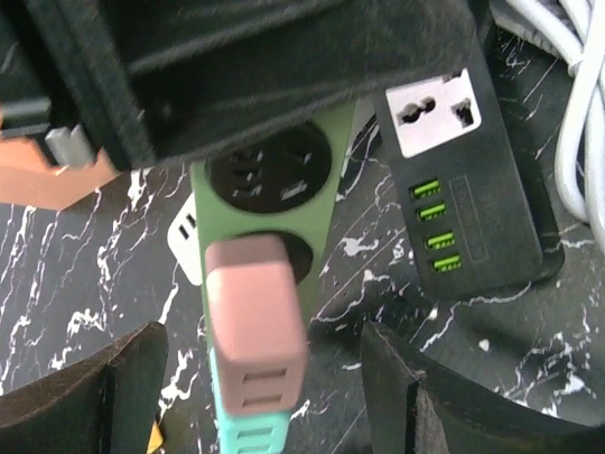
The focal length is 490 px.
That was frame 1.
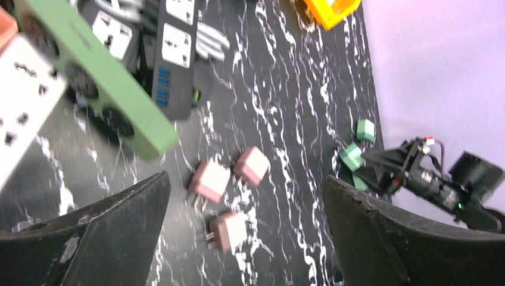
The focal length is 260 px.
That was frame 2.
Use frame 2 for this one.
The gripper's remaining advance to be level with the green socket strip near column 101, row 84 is 0.10 metres.
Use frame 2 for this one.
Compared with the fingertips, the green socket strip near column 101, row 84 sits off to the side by 0.12 metres to the left.
